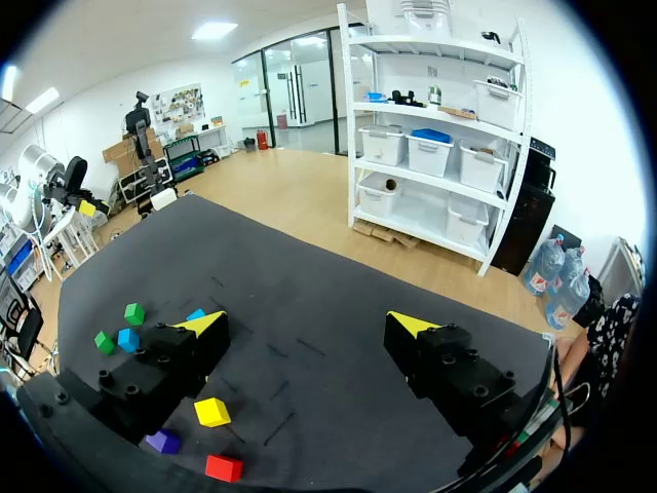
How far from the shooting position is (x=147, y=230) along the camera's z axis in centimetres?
55.9

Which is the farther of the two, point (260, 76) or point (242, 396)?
point (260, 76)

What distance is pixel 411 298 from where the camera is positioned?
0.318 m

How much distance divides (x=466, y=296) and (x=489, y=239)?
490mm

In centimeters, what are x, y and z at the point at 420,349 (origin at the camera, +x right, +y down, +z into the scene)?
(4.1, 4.2, 6.8)

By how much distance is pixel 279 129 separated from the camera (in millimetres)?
3725

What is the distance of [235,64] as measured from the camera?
3099 millimetres

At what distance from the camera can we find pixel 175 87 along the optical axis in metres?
2.471

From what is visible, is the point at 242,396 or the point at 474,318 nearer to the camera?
the point at 242,396

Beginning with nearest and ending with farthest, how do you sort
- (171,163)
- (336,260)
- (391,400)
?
(391,400), (336,260), (171,163)

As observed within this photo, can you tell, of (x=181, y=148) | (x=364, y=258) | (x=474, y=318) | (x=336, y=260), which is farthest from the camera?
(x=181, y=148)

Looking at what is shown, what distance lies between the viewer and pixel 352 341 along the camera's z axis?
271 mm

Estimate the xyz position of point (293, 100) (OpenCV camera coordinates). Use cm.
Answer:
(-37.2, -241.6, 320.0)

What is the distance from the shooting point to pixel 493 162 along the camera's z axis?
2.714 feet

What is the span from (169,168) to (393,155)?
3.038 m

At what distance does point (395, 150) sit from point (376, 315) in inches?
46.64

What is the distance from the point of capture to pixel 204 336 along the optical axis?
76 mm

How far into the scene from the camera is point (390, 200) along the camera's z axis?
1.417 m

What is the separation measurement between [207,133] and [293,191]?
8.314 ft

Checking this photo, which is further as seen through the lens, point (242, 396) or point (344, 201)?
point (344, 201)

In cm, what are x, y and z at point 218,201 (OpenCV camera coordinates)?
(-111.5, -43.5, 231.7)

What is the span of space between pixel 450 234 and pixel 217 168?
137.82 inches

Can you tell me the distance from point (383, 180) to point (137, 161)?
102.40 inches
